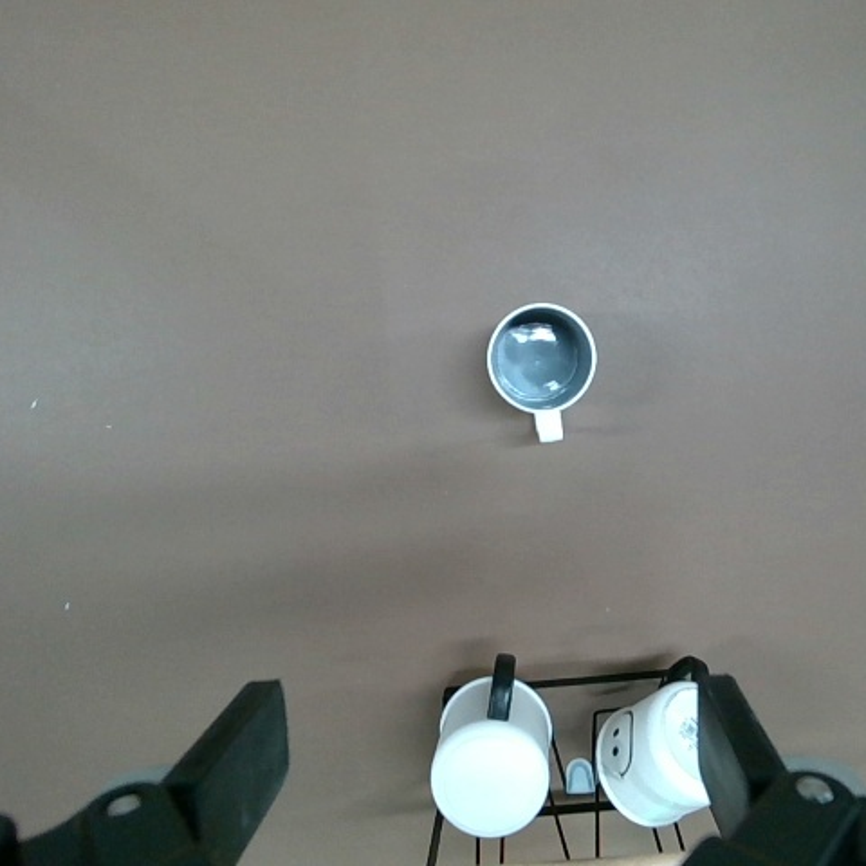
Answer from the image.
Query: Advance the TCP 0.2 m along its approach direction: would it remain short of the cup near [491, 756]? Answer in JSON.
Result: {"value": true}
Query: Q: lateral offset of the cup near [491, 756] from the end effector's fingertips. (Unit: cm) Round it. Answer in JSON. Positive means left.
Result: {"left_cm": 2}
